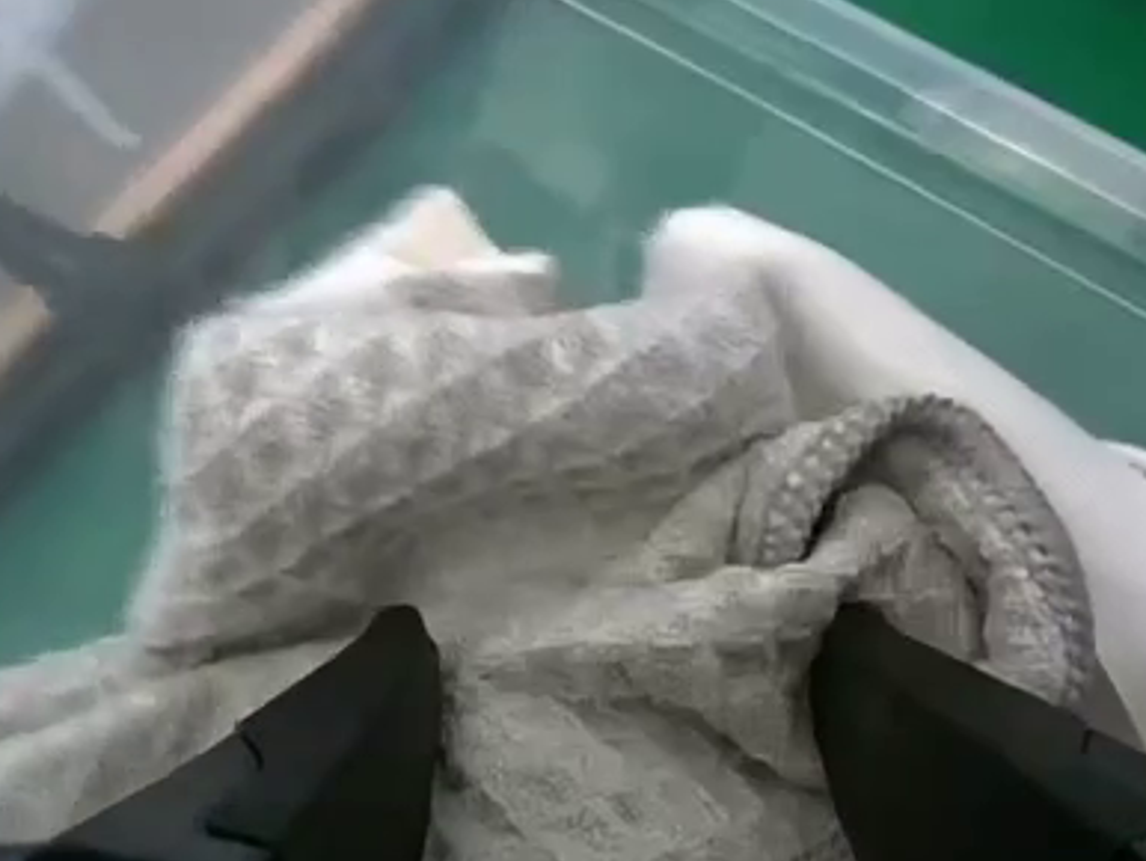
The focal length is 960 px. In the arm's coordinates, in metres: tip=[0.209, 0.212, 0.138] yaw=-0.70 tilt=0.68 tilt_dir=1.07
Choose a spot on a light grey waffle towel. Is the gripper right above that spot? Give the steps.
Light grey waffle towel: at (613, 749)
Going straight down, the gripper lands at: (623, 657)
Error right in the picture ≈ -0.001 m
Error up in the picture ≈ -0.011 m
Picture right, in the arm's axes = (cos(yaw), sin(yaw)) = (cos(-0.70), sin(-0.70)) = (0.765, -0.644)
Picture up, in the arm's axes = (-sin(yaw), cos(yaw)) = (0.644, 0.765)
Move = error right × picture right + error up × picture up = -0.001 × (0.765, -0.644) + (-0.011) × (0.644, 0.765) = (-0.008, -0.008) m
New position = tip + move = (0.209, 0.212) + (-0.008, -0.008) = (0.201, 0.204) m
Distance to move = √((-0.008)² + (-0.008)²) = 0.011 m
Lined up (within 0.02 m)? 0.011 < 0.02, so yes
